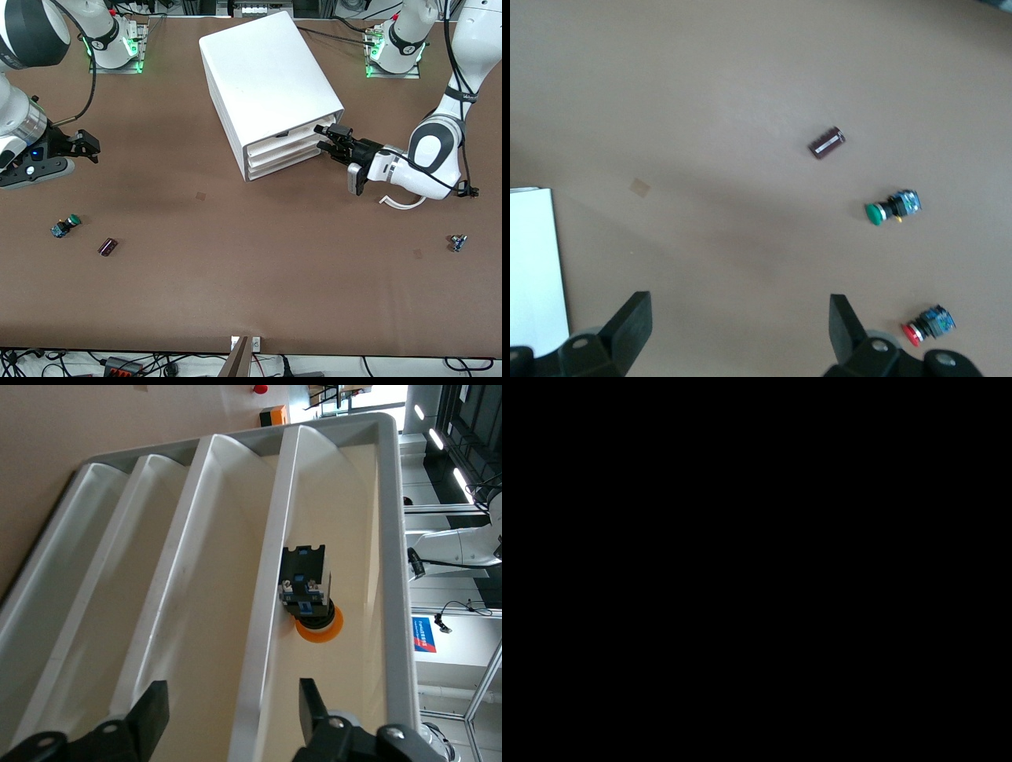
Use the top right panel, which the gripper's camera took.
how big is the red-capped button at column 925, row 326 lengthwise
8.1 centimetres.

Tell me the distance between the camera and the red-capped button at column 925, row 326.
51.9 centimetres.

